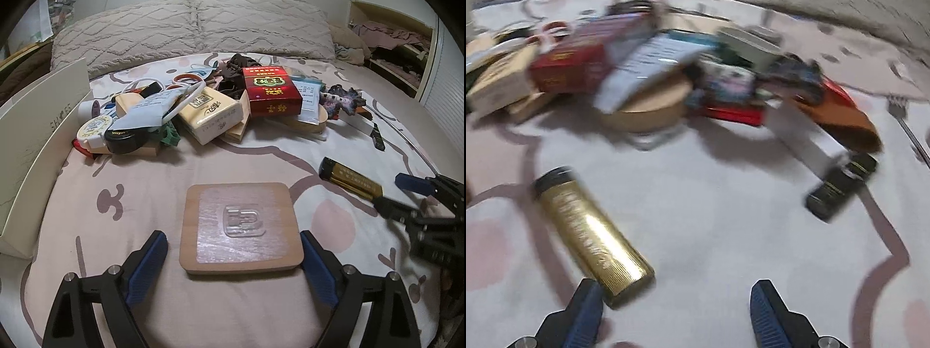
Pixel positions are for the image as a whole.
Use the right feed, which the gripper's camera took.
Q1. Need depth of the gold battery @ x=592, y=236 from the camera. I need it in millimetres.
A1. Somewhere near 130 millimetres.

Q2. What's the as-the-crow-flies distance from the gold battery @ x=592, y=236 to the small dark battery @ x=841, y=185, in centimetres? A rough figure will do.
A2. I'd say 14 centimetres.

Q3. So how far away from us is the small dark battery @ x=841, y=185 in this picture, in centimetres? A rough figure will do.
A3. The camera is 16 centimetres from the small dark battery @ x=841, y=185.

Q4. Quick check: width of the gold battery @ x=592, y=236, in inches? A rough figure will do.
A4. About 1 inch, judging by the image.

